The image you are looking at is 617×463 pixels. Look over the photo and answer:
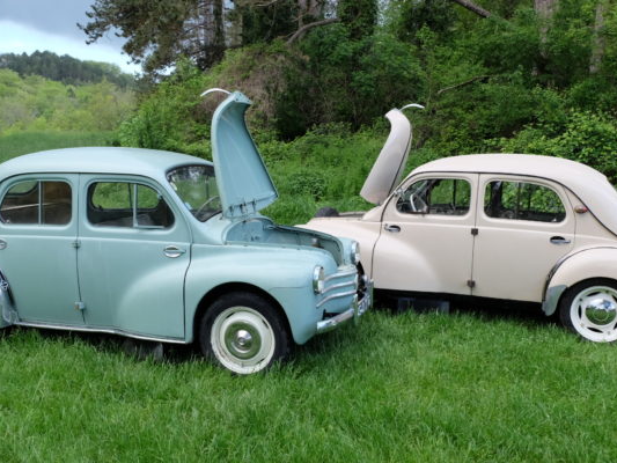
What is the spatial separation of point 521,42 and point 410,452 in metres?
15.0

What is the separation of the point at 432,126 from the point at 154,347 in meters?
13.7

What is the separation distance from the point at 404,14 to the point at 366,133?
5039 millimetres

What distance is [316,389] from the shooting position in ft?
15.3

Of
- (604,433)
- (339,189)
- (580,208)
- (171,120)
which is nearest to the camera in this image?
(604,433)

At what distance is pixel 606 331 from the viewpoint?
5.89m

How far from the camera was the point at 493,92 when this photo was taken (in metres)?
15.7

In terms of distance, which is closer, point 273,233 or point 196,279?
point 196,279

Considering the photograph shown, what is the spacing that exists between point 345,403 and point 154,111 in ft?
51.4

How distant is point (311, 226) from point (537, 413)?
3648 mm

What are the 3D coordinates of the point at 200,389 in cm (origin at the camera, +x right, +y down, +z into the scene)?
(-77, 113, 469)

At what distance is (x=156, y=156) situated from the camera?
5789 millimetres

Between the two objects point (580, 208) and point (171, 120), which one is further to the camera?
point (171, 120)

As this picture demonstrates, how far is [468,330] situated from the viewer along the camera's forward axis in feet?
20.2

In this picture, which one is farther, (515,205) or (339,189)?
(339,189)

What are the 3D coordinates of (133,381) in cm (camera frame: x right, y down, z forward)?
(-128, 110, 480)

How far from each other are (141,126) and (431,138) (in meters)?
7.65

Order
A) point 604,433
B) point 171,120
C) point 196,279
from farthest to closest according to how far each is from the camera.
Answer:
point 171,120
point 196,279
point 604,433

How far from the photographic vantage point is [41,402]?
4.51 m

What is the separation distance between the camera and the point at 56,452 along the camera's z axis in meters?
3.86

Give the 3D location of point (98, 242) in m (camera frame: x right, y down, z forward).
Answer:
(-1.72, 0.09, 5.39)

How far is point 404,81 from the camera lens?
19.4m

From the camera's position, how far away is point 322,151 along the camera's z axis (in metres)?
17.8
